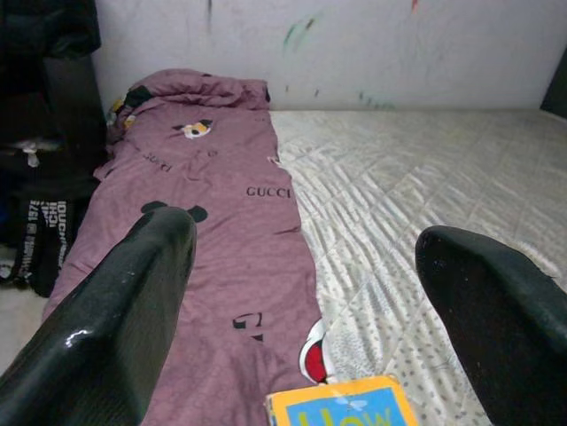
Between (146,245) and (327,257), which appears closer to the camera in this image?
(146,245)

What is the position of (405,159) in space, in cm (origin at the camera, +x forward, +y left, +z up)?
(103.2, -34.8, 15.3)

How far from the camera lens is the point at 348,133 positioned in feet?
3.882

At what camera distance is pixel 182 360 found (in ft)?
1.328

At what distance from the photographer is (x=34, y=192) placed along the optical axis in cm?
94.1

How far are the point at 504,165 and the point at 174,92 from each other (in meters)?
1.049

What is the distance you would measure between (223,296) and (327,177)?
18.43 inches

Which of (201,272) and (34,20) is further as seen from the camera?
(34,20)

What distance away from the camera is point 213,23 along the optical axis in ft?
3.857

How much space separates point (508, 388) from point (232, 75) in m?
1.330

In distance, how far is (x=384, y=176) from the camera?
0.930m

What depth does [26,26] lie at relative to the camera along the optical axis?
78.3cm

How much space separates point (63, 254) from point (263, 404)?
0.821 m

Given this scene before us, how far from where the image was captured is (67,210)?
3.161 ft

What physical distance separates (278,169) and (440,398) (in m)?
0.583

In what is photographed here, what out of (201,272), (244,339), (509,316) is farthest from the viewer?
(201,272)

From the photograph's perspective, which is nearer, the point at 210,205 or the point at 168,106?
the point at 210,205

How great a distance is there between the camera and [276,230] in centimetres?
68.8

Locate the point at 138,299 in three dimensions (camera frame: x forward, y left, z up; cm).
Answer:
(6.4, 2.6, -1.5)

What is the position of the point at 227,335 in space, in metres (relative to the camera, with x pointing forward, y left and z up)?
(0.419, 0.067, -0.144)

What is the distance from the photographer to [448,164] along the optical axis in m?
1.014

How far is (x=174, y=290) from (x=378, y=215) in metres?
0.725

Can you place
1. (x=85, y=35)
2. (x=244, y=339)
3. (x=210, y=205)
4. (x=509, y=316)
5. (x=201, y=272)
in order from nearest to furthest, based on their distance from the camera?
(x=509, y=316) < (x=244, y=339) < (x=201, y=272) < (x=210, y=205) < (x=85, y=35)
